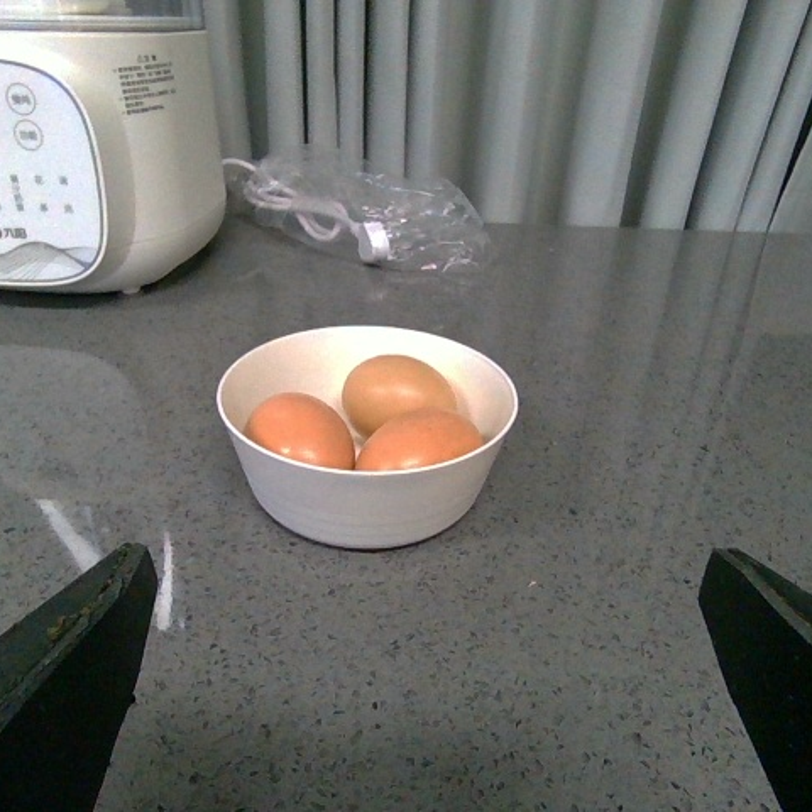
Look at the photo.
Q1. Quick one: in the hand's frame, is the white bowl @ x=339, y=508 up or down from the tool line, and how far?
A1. You'd move 76 millimeters down.

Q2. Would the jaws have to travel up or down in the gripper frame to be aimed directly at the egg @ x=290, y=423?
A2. You'd move down.

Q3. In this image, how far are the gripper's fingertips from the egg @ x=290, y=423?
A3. Roughly 160 millimeters.

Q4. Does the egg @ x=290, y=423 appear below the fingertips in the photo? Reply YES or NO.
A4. NO.

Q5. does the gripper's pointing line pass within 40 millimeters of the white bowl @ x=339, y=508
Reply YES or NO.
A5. NO

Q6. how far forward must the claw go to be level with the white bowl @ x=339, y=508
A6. The white bowl @ x=339, y=508: 111 millimeters.

